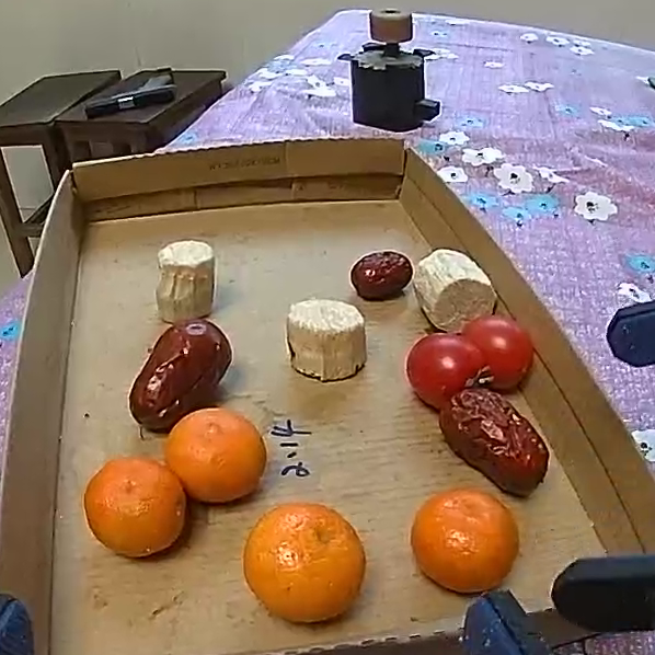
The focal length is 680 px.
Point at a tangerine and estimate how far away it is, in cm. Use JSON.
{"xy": [137, 506], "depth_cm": 20.4}
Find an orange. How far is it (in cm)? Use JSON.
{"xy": [301, 551], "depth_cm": 18.5}
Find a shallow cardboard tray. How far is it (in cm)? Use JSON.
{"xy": [168, 634], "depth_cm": 20.0}
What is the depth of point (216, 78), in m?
1.468
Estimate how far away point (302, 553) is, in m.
0.185
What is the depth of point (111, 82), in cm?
153.2
